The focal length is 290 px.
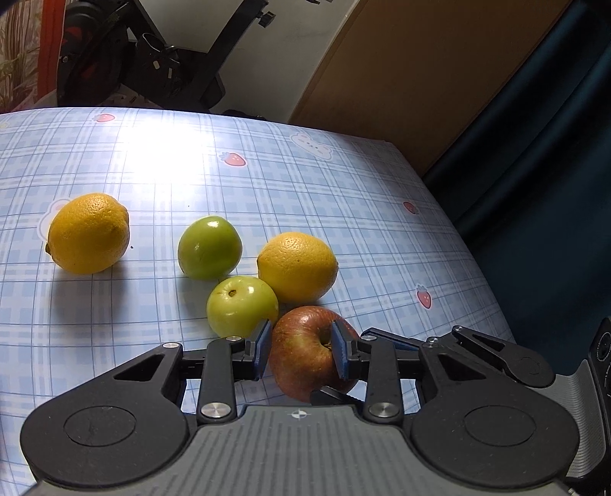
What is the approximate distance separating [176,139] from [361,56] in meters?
0.311

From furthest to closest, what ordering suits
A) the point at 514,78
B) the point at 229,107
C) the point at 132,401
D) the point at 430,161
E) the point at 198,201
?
the point at 229,107
the point at 430,161
the point at 514,78
the point at 198,201
the point at 132,401

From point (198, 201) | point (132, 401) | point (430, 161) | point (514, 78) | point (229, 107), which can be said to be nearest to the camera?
point (132, 401)

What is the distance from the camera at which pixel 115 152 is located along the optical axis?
0.665 ft

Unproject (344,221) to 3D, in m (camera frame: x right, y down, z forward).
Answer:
(0.040, -0.035, 0.276)

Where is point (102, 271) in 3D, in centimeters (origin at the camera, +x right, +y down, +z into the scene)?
(-13.0, 0.9, 15.0)

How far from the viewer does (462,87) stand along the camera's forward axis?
1.173 ft

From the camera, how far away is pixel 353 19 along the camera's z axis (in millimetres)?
309

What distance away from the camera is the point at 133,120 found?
233 millimetres

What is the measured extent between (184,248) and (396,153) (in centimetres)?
40.1

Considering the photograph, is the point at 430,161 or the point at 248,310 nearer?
the point at 248,310

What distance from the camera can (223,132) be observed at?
27.7 centimetres

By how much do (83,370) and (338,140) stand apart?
389mm

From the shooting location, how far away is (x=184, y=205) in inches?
8.07

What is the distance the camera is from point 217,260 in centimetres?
16.3

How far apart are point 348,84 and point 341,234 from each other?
291mm

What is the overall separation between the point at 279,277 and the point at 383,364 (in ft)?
0.348

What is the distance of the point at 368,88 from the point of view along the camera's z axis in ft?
1.291

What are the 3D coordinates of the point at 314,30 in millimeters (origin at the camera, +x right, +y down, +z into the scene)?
(31, -691, 665)

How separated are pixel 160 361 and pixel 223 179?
190 millimetres

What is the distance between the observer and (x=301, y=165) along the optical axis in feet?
0.981

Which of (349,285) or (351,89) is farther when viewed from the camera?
(351,89)

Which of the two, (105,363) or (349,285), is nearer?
(105,363)
